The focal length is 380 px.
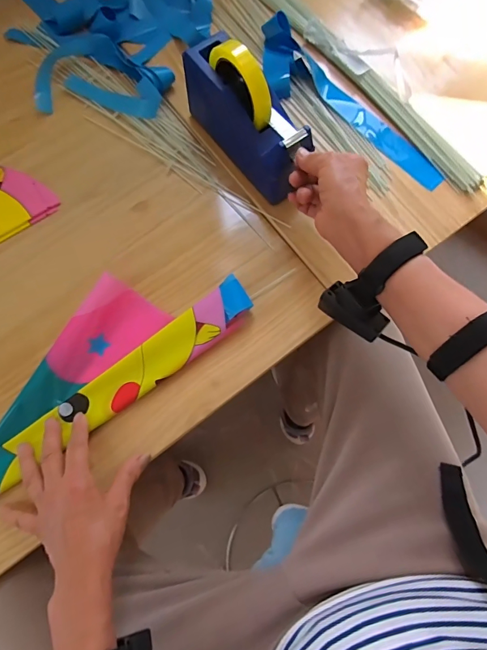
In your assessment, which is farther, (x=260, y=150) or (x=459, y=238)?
(x=459, y=238)

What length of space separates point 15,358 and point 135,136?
0.353m

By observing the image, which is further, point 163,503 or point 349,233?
point 163,503

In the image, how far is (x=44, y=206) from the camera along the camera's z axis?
524mm

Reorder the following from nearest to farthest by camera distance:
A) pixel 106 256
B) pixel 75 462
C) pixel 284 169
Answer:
pixel 75 462, pixel 284 169, pixel 106 256

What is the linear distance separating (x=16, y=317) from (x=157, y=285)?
7.31 inches

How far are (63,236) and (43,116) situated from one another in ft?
0.684

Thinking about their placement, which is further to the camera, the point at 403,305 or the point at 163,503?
the point at 163,503

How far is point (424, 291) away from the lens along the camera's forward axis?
32.2cm

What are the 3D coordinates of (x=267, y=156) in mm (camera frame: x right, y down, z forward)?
(29, -205, 458)

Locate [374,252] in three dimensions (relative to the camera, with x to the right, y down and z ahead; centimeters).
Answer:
(12.3, -6.8, 35.1)

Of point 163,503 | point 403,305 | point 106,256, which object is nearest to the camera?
point 403,305

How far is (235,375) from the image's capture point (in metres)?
0.460

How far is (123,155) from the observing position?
54.5 cm

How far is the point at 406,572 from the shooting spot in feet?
1.203

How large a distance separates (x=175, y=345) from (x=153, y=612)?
28.9cm

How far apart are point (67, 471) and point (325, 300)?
32.0 cm

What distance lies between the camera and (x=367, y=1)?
626mm

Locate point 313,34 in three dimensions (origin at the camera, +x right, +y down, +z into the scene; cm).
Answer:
(10.9, -45.2, 58.5)

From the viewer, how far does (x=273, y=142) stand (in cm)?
44.1

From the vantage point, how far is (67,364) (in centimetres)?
45.4

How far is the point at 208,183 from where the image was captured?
53.1 centimetres

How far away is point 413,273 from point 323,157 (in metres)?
0.156
